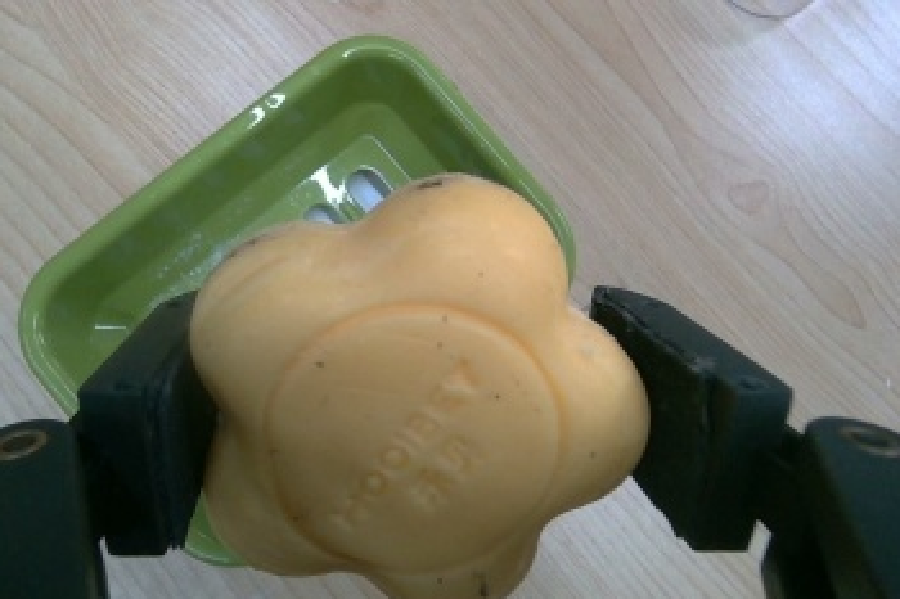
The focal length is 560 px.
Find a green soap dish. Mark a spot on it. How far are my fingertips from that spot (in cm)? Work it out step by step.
Where the fingertips would meet: pixel (420, 351), depth ≈ 11.2 cm
Green soap dish: pixel (369, 122), depth ≈ 16.8 cm
Forward = object depth − fingertip depth = 16.8 − 11.2 = 5.6 cm
Right of the fingertips ≈ -1.1 cm
Down from the fingertips ≈ -6.5 cm
Distance = √(forward² + right² + down²) = √(5.6² + (-1.1)² + (-6.5)²) = 8.6 cm
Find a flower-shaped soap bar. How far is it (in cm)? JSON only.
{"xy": [433, 399], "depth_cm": 6.2}
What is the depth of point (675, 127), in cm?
18.8
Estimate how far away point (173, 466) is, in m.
0.069
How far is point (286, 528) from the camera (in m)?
0.070
